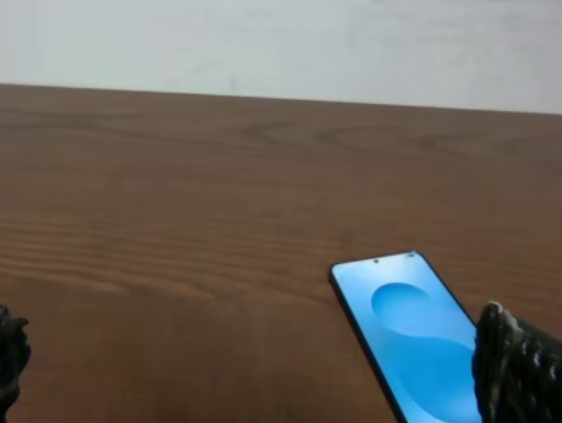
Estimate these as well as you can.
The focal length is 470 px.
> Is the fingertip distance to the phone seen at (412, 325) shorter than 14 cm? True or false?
false
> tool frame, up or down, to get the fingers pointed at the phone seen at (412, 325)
down
